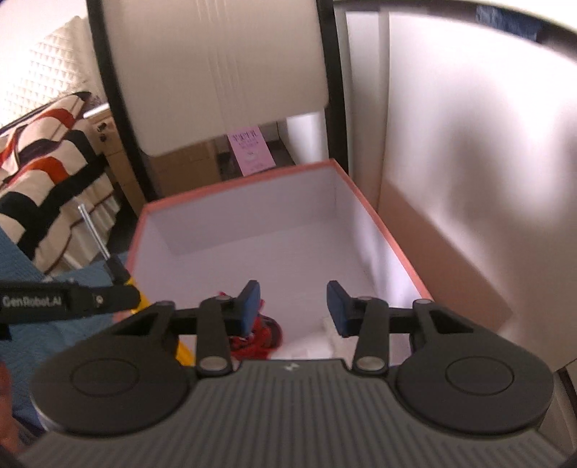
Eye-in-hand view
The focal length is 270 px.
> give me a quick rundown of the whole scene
A black two-fingered gripper is over a white open bin with a reddish rim, which has a red item and a white item inside. A tool with a yellow section leans at the bin's left side, near striped fabric and a blue textured surface. Large pale panels stand behind the bin and to its right.
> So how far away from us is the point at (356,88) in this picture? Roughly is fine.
365 mm
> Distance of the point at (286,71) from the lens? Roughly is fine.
347 mm
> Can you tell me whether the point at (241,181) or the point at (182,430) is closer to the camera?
the point at (182,430)
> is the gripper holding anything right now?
No, the fingers are apart and nothing appears to be gripped between them.
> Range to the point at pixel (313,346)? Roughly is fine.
294 mm
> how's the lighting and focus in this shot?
Evenly lit, a little soft
